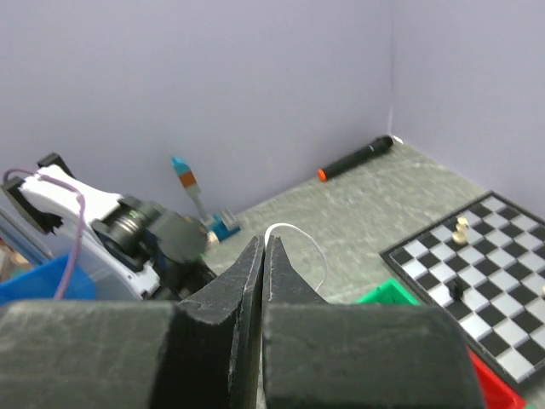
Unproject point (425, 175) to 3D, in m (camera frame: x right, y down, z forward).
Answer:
(0.386, -0.071, 0.880)

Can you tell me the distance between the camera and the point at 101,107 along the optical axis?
26.65 inches

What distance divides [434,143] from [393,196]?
0.197 metres

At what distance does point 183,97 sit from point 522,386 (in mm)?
792

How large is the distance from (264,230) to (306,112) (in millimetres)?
333

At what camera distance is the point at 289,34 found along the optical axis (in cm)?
76.5

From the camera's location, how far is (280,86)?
0.821 m

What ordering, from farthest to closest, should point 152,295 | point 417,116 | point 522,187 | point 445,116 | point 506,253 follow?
point 417,116
point 445,116
point 522,187
point 506,253
point 152,295

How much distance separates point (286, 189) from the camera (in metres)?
0.998

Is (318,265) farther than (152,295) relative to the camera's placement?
Yes

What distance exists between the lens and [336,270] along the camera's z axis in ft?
2.362

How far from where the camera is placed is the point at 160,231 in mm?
367

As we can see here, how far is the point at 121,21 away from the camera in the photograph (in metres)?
0.615

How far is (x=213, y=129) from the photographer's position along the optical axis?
805 millimetres

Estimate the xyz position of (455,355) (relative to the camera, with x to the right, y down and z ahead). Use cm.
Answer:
(1.6, 1.4, 3.1)

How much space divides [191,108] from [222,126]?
0.289ft

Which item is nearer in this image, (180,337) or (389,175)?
(180,337)
